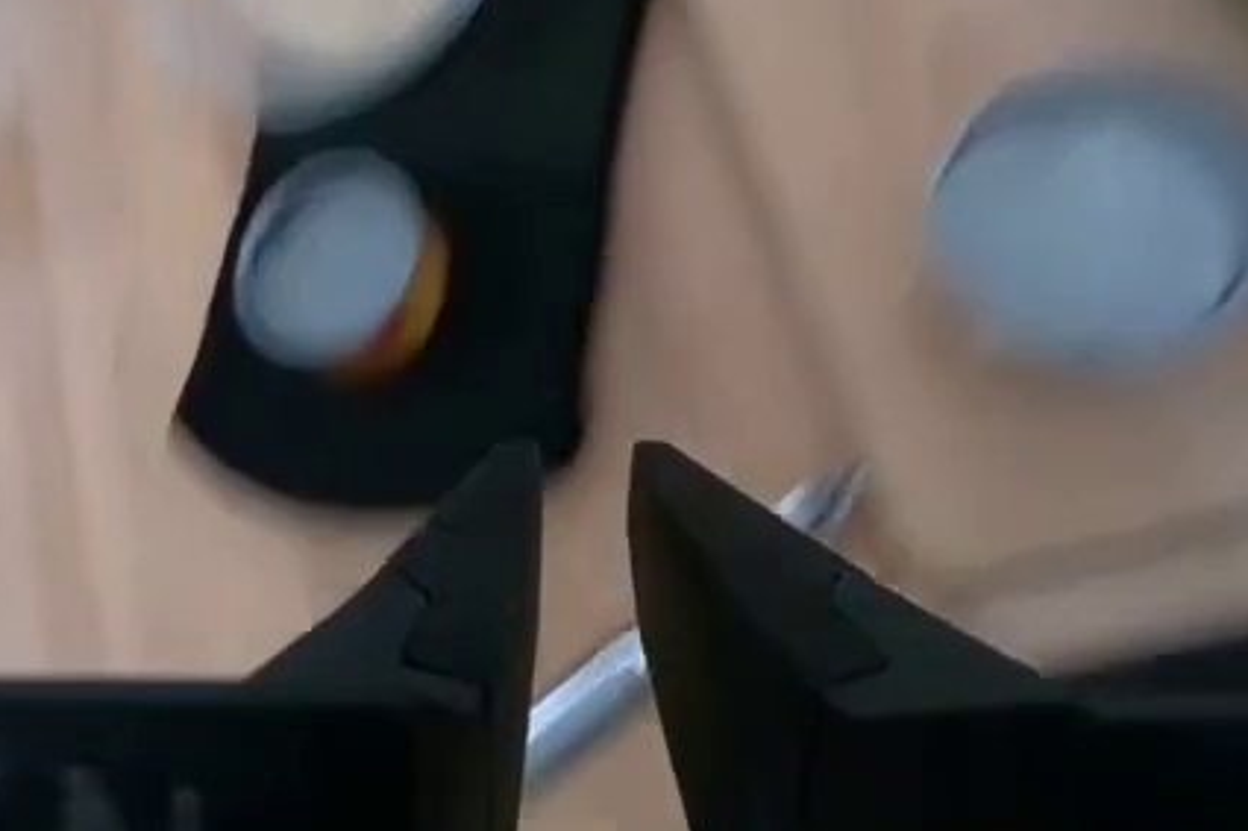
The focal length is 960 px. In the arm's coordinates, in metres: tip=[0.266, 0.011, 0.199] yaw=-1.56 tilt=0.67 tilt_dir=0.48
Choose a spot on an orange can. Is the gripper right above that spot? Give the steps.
Orange can: at (339, 274)
Where the gripper would land: (752, 508)
Offset right in the picture ≈ -0.122 m
Offset up in the picture ≈ 0.074 m
Picture right, in the arm's axes = (cos(yaw), sin(yaw)) = (cos(-1.56), sin(-1.56)) = (0.011, -1.000)
Picture up, in the arm's axes = (-sin(yaw), cos(yaw)) = (1.000, 0.011)
Move = offset right * picture right + offset up * picture up = -0.122 * (0.011, -1.000) + 0.074 * (1.000, 0.011) = (0.073, 0.123) m
Target = tip + move = (0.266, 0.011) + (0.073, 0.123) = (0.339, 0.134) m
Length of the move = sqrt(0.073^2 + 0.123^2) = 0.143 m
Lined up (within 0.02 m)? 0.143 >= 0.02, so no
